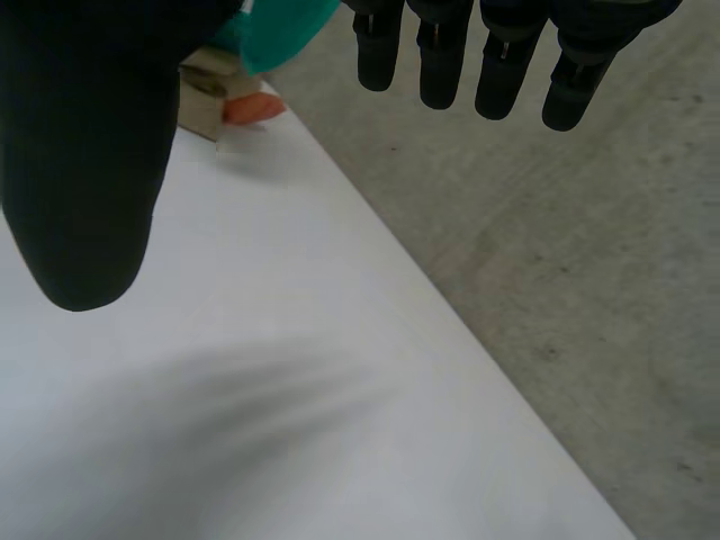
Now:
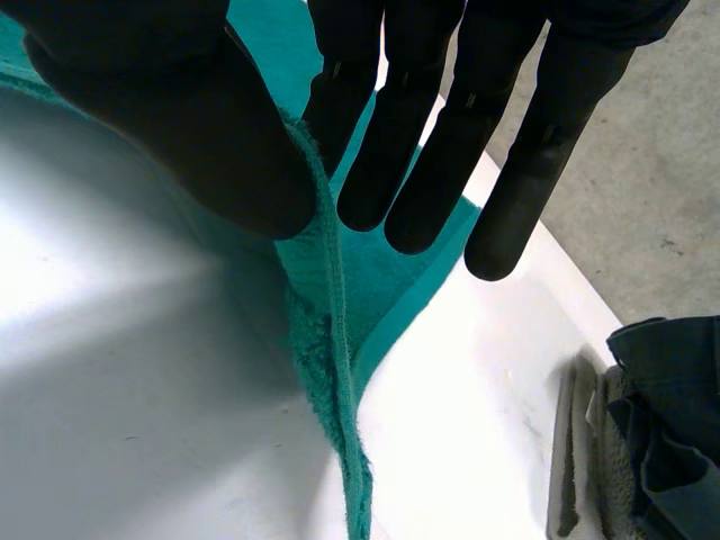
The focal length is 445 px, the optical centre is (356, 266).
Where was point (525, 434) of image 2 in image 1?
out of view
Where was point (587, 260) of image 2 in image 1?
[601, 475]
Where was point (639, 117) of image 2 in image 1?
[635, 339]
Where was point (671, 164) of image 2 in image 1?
[672, 387]
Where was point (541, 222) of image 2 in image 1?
[549, 430]
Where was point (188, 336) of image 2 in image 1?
out of view
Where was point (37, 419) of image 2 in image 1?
out of view
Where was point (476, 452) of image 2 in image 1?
out of view
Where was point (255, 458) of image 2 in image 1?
out of view
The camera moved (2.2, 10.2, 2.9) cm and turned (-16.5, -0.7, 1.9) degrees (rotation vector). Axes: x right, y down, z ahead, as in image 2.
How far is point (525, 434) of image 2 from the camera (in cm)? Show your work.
In image 1: out of view, so can't triangulate
Depth ≈ 29.9 cm
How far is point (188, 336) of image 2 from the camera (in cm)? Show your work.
In image 1: out of view, so can't triangulate
Depth ≈ 18.6 cm
